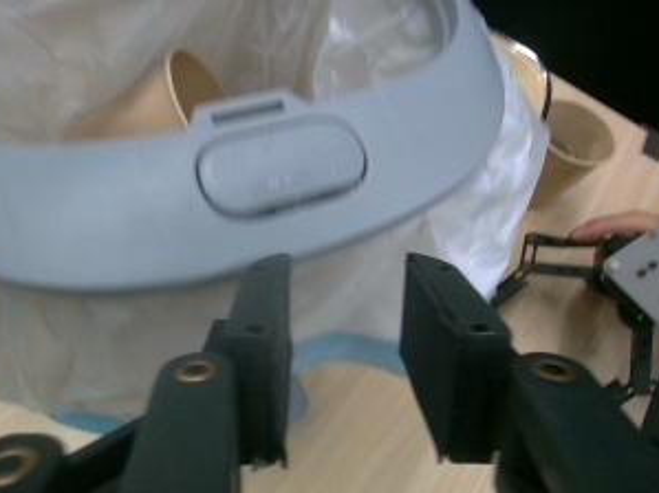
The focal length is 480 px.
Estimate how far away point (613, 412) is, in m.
0.06
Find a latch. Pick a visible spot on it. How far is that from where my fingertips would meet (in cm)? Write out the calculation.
Where the fingertips would meet: pixel (342, 296), depth ~ 11.4 cm
Latch: pixel (281, 166), depth ~ 11.5 cm
Ahead = object depth - fingertip depth = 11.5 - 11.4 = 0.1 cm
Right of the fingertips ~ -1.5 cm
Down from the fingertips ~ -3.1 cm
Distance = sqrt(ahead**2 + right**2 + down**2) = sqrt(0.1**2 + (-1.5)**2 + (-3.1)**2) = 3.4 cm
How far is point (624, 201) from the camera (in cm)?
47.2
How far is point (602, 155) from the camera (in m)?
0.39
